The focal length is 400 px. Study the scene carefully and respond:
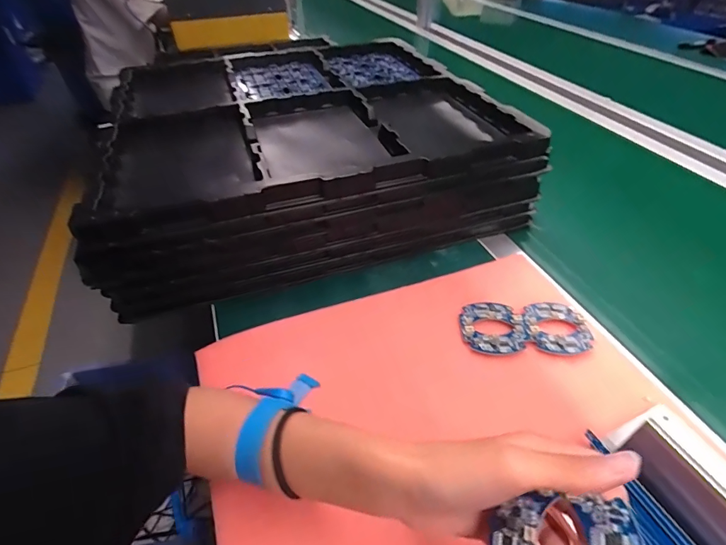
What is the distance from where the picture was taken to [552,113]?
1.01 metres

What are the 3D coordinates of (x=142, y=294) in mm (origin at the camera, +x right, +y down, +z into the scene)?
(-234, 24, 422)

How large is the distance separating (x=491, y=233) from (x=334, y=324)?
27.3 cm

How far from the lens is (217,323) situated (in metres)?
0.46

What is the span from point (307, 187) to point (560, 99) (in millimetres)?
875

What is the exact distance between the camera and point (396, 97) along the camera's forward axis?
2.035 ft

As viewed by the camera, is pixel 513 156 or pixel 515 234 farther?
pixel 515 234

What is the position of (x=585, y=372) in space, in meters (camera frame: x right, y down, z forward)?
(0.211, 0.094, 0.377)

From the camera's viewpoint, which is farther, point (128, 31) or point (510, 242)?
point (128, 31)

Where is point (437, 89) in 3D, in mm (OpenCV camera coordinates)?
(118, -287, 628)

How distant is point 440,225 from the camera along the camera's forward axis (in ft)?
1.65

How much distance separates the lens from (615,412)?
357 millimetres

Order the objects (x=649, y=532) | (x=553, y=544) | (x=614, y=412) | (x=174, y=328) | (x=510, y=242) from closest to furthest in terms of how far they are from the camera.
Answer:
(x=553, y=544), (x=649, y=532), (x=614, y=412), (x=174, y=328), (x=510, y=242)

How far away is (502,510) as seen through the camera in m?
0.21

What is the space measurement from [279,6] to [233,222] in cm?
110.0

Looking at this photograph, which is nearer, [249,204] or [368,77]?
[249,204]

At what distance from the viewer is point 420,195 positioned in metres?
0.46

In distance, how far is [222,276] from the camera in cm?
44.1

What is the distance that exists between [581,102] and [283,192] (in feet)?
3.01

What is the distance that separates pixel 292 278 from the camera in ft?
1.56

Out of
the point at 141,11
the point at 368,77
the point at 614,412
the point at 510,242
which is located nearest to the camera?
the point at 614,412

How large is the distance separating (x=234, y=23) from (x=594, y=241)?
3.868 feet

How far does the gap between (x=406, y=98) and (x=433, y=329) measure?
39.7 centimetres
